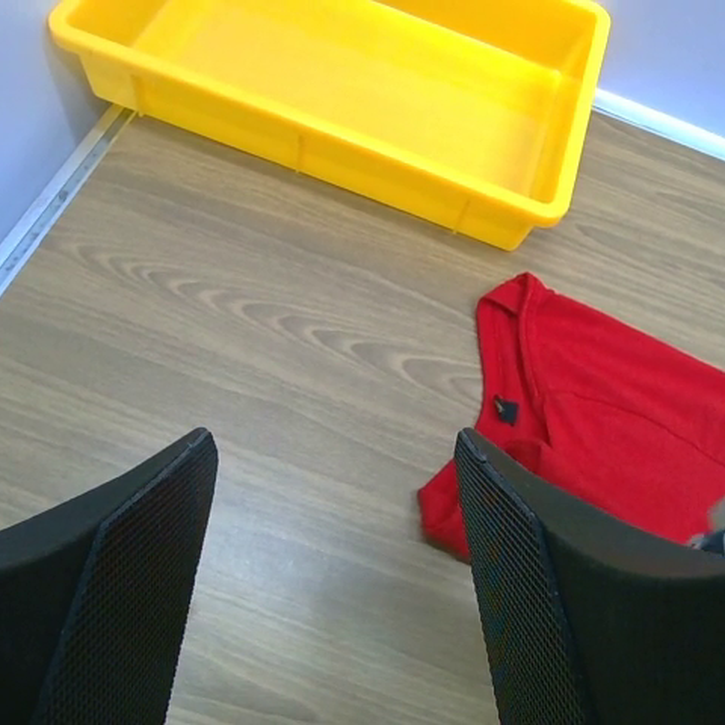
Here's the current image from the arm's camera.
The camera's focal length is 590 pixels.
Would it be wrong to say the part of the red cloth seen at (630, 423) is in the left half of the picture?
Yes.
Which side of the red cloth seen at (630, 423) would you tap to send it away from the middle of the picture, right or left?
Left.
